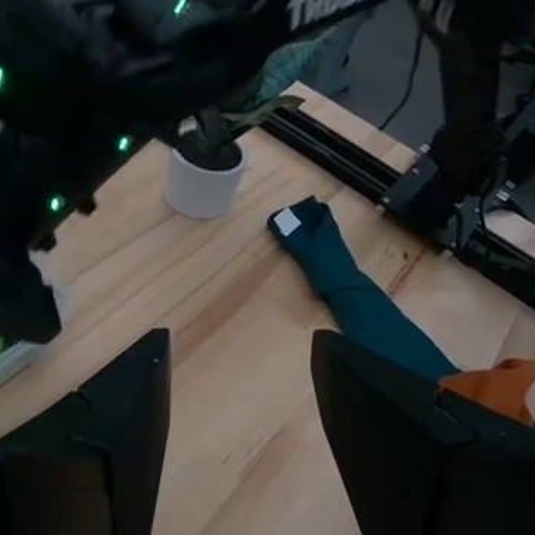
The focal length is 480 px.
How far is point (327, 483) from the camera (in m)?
0.432
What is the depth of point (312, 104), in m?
0.847
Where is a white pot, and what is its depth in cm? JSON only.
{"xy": [201, 190], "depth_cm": 57.7}
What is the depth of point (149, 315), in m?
0.506
